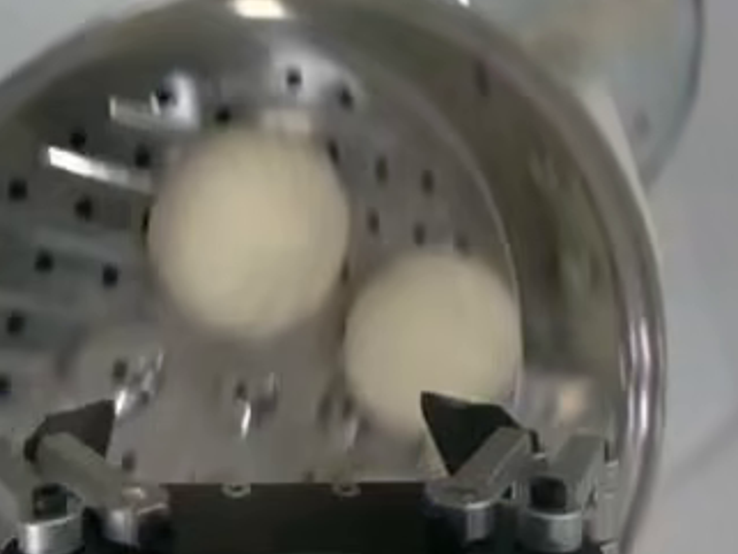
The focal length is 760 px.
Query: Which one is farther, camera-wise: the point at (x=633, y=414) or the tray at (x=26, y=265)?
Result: The point at (x=633, y=414).
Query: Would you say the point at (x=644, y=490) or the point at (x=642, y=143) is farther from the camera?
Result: The point at (x=642, y=143).
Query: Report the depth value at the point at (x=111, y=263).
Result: 26.5 cm.
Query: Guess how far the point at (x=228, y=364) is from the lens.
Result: 29.6 cm.
